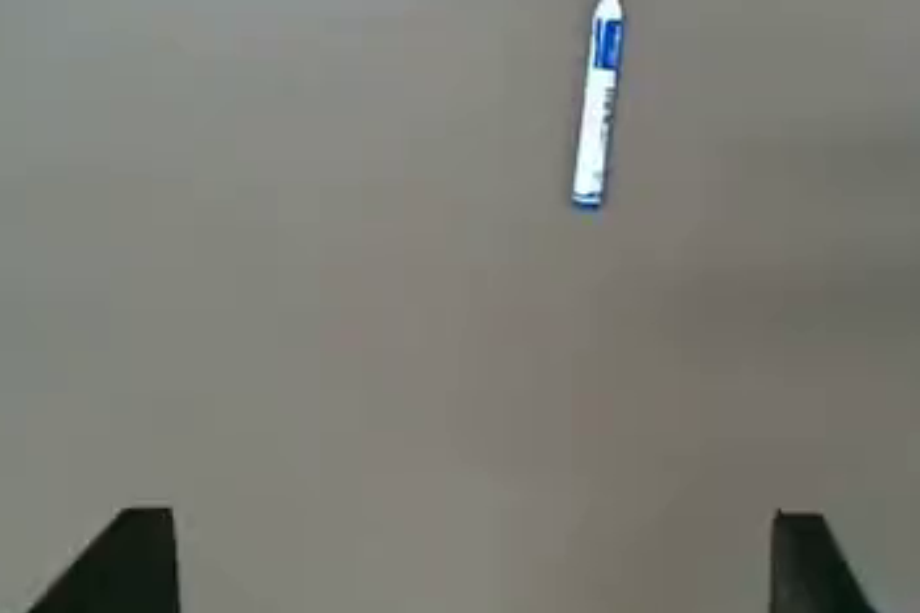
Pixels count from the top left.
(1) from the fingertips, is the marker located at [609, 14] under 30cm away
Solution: No
